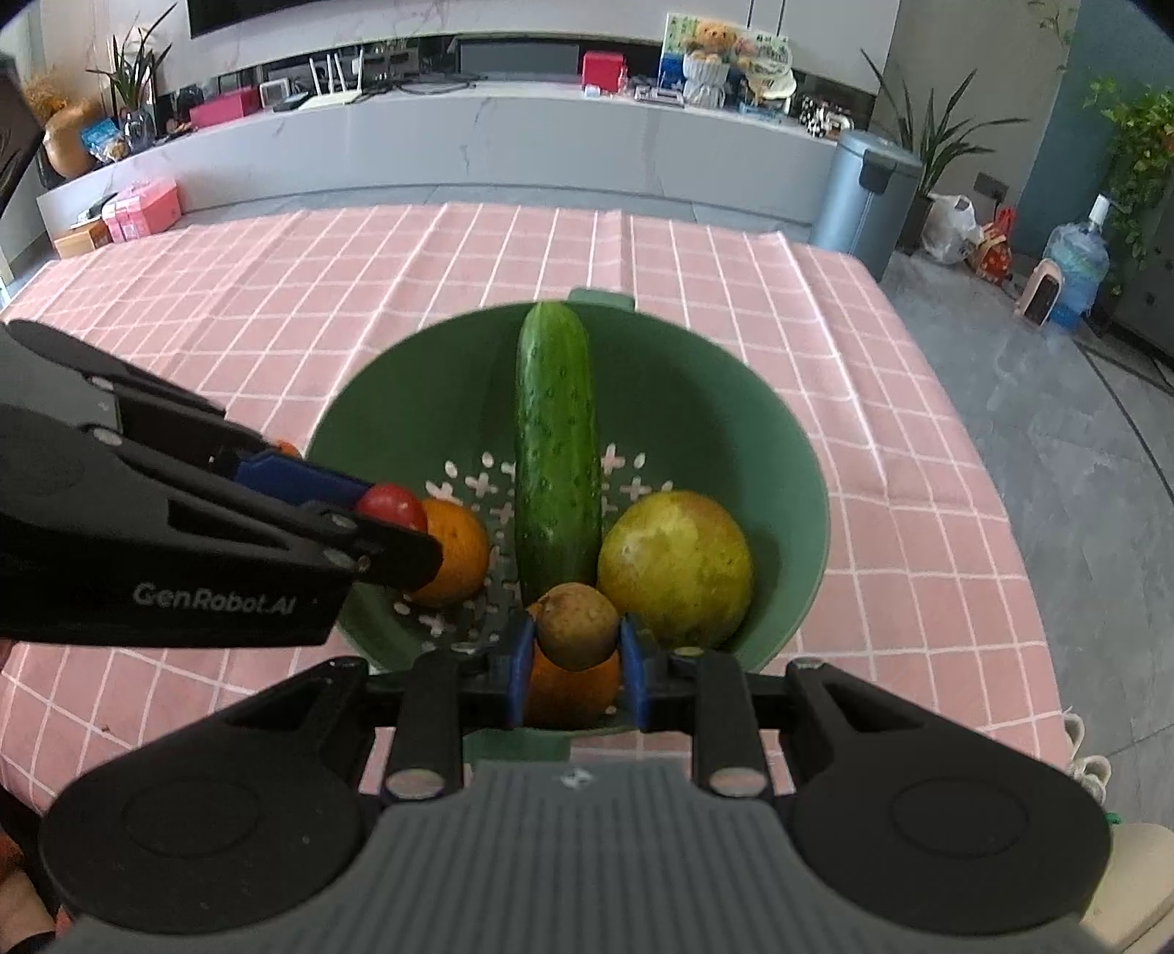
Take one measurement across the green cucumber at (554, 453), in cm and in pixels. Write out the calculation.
Actual size ≈ 3.4 cm
Opposite edges: (516, 453), (598, 453)
Apparent size = 598 − 516 = 82 px
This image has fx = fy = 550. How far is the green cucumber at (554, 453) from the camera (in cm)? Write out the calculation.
Depth = focal length × actual size / apparent size = 550 × 3.4 / 82 = 22.8 cm
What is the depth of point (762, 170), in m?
1.387
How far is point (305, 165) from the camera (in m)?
1.416
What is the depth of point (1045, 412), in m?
1.060
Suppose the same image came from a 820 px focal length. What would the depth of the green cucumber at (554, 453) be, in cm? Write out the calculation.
Depth = focal length × actual size / apparent size = 820 × 3.4 / 82 = 34.0 cm
